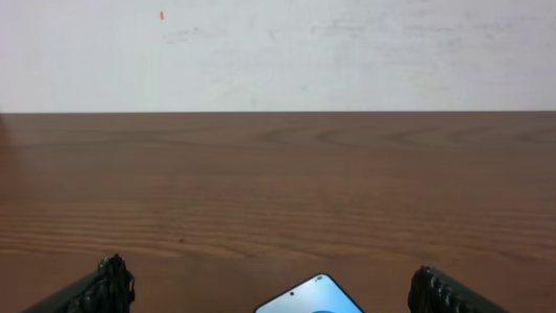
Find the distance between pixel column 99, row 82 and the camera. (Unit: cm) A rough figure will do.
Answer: roughly 60 cm
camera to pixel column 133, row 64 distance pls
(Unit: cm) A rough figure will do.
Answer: roughly 58 cm
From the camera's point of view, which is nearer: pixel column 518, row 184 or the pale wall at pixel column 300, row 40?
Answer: pixel column 518, row 184
